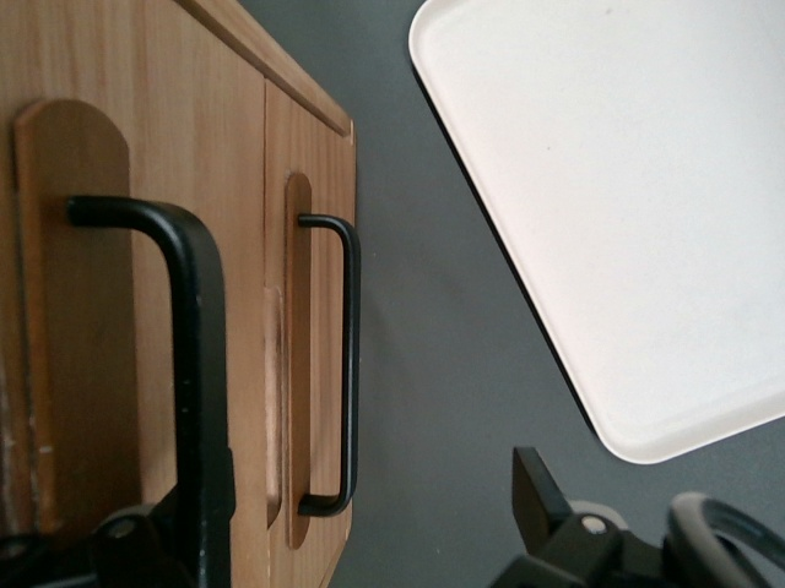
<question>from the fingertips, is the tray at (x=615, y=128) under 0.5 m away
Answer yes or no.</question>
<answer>Yes</answer>
